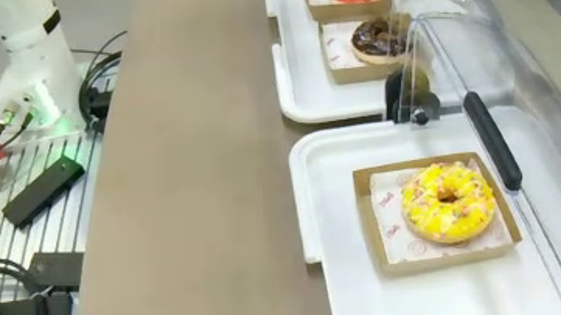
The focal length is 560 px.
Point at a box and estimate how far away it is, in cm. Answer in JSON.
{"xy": [457, 255], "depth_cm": 52.7}
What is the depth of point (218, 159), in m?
0.662
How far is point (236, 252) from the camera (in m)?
0.570
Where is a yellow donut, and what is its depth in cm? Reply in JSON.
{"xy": [448, 200], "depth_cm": 57.1}
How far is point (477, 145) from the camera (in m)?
0.642
